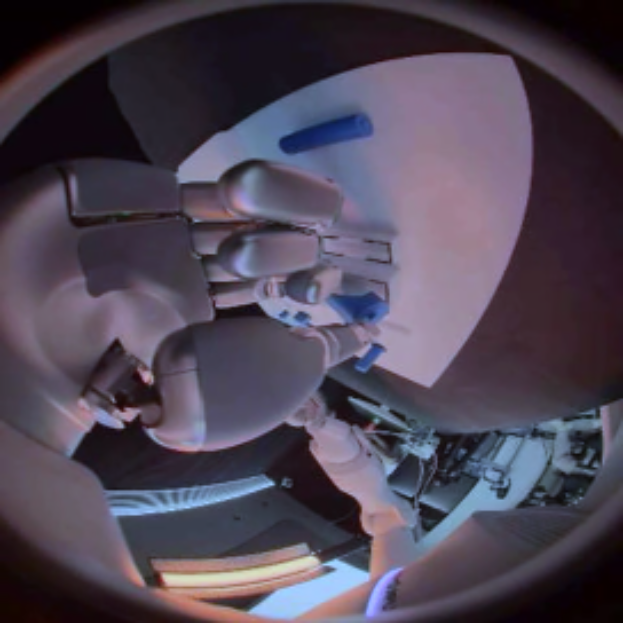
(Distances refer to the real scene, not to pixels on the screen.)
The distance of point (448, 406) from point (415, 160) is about 427 millimetres.
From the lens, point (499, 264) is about 88 millimetres away.
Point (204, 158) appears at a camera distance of 145 millimetres.
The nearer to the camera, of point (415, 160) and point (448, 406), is point (415, 160).
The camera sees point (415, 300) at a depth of 153 millimetres.
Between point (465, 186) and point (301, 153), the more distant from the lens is point (301, 153).
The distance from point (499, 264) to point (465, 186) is 53 millimetres.
